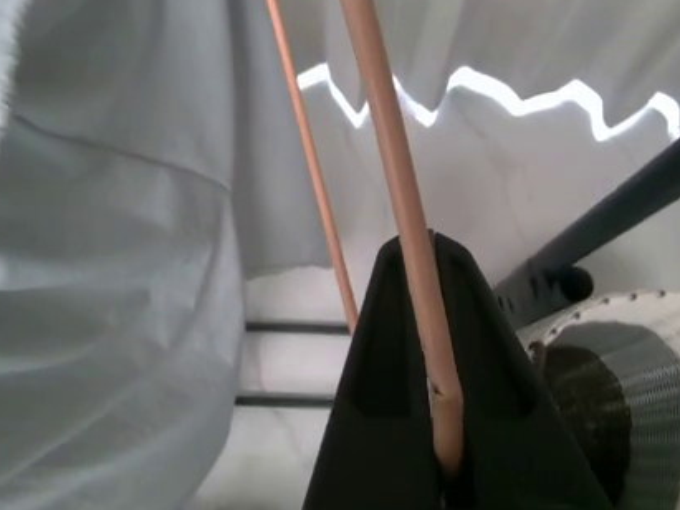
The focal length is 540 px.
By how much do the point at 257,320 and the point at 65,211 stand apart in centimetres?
82.7

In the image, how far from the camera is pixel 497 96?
1238 millimetres

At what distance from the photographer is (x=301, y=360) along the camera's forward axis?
1.072m

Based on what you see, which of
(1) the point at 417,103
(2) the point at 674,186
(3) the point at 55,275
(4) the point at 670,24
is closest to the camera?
(2) the point at 674,186

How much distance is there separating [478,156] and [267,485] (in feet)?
2.712

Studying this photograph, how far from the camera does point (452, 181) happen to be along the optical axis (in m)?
1.180

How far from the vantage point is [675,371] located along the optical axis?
0.797 metres

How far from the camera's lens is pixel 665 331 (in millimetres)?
774

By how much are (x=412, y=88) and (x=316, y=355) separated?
60.5 centimetres

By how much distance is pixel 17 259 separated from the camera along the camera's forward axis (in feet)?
0.808

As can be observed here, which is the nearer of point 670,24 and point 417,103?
point 670,24

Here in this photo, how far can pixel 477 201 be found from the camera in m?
1.168

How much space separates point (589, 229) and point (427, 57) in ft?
2.736

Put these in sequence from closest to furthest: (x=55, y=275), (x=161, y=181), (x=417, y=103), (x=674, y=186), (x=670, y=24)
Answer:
(x=674, y=186), (x=55, y=275), (x=161, y=181), (x=670, y=24), (x=417, y=103)

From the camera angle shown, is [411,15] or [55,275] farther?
[411,15]

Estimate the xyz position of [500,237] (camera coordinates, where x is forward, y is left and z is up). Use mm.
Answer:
(1148, -354, 39)

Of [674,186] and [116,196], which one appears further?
[116,196]

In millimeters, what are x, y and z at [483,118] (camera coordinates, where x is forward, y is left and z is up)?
(1228, -338, 320)

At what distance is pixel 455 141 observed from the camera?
120.9 cm

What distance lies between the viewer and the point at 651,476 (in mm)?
793

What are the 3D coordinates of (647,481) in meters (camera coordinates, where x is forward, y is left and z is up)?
(0.799, -0.489, -0.359)

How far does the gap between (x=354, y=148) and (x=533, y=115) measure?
0.439m

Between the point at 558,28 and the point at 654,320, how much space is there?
1.901ft
